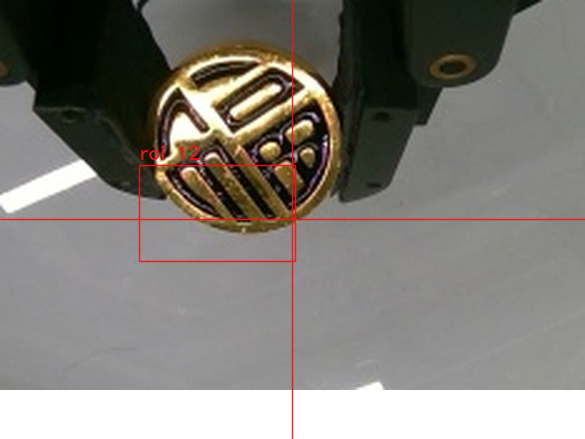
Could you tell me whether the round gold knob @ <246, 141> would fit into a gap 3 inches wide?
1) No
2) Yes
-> 2)
